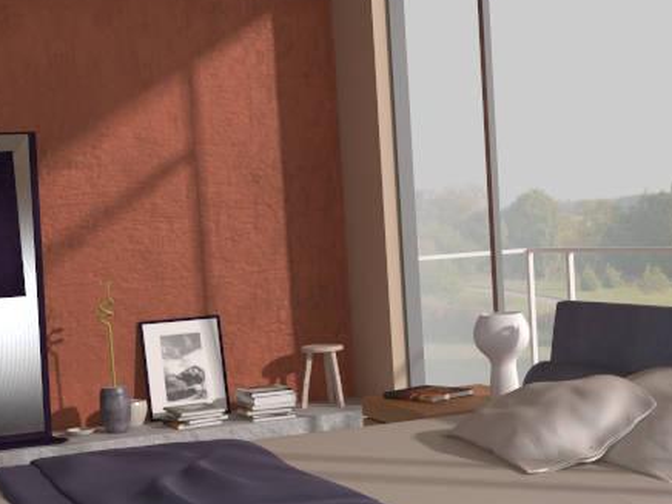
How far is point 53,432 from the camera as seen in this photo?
24.0 feet

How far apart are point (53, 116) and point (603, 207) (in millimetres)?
17553

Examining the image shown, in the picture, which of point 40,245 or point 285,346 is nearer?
point 40,245

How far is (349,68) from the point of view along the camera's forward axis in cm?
778

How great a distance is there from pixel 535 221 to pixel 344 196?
16603mm

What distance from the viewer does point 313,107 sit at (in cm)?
792

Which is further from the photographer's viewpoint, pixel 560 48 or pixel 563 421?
pixel 560 48

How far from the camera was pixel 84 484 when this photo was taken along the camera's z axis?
13.0 feet

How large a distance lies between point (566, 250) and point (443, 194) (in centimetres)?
1739

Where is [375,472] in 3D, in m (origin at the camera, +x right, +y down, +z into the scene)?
(0.12, 0.65, 4.00)

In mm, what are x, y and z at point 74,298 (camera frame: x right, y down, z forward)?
(-1417, 253, 7417)

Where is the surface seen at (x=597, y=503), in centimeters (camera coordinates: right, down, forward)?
(66, 63, 340)

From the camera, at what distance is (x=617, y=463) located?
3.86 meters

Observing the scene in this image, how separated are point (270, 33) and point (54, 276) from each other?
72.3 inches

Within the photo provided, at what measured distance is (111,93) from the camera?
749 centimetres

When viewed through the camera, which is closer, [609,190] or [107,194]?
[107,194]

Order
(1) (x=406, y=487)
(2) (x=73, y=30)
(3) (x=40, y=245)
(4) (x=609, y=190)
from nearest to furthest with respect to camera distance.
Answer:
(1) (x=406, y=487)
(3) (x=40, y=245)
(2) (x=73, y=30)
(4) (x=609, y=190)

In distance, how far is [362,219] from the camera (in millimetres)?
7730

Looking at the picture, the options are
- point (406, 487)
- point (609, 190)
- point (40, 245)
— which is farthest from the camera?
point (609, 190)

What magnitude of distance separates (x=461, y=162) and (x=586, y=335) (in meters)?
19.8

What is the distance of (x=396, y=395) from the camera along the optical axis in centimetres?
558

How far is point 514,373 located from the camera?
5.38m

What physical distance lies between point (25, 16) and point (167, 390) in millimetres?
2138
